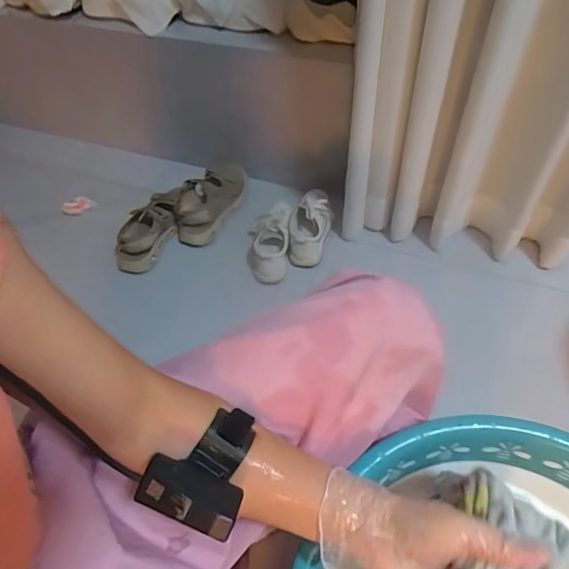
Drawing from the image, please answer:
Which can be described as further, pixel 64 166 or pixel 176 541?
pixel 64 166

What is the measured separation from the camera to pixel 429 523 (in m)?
0.309

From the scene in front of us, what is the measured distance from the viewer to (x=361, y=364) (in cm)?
36.8

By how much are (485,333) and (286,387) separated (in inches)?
27.72

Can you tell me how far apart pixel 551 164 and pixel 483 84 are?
21.4 cm

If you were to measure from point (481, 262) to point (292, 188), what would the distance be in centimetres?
49.9

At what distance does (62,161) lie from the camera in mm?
1268

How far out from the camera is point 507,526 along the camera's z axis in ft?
1.006

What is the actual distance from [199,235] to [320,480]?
80.2 centimetres

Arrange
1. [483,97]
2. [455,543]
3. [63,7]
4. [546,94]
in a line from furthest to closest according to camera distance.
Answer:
[63,7] → [483,97] → [546,94] → [455,543]

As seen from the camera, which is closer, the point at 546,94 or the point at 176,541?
the point at 176,541

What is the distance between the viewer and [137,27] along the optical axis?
1027mm

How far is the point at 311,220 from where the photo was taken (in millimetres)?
1012

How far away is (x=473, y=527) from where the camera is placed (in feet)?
0.984

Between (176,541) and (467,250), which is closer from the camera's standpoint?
(176,541)

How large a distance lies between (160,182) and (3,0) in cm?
57.7

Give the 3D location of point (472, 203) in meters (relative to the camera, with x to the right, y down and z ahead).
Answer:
(0.425, -0.183, 1.018)

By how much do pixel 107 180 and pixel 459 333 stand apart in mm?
1008

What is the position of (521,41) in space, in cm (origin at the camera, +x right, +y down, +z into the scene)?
(42.7, -43.9, 81.4)

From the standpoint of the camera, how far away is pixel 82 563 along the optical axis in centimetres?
31.3

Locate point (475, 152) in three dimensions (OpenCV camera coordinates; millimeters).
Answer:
(438, -303, 1035)

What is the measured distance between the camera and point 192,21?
0.993m

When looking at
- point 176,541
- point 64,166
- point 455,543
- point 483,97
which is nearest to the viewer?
point 455,543
